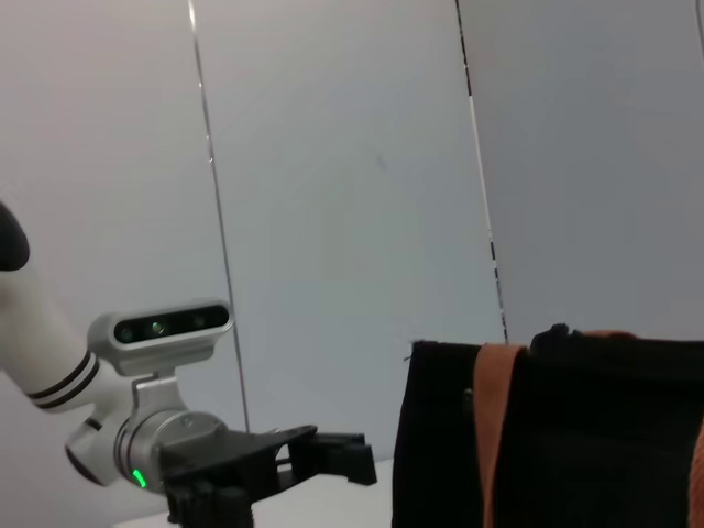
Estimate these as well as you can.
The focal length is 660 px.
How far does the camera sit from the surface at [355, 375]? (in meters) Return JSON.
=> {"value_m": 0.918}
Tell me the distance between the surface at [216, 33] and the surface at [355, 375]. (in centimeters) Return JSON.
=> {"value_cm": 49.2}
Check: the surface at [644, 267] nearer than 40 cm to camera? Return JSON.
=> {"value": false}
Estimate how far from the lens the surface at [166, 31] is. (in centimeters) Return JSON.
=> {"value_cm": 85.9}
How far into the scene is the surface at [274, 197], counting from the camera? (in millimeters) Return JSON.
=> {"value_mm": 891}
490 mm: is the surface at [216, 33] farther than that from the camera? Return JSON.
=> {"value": true}
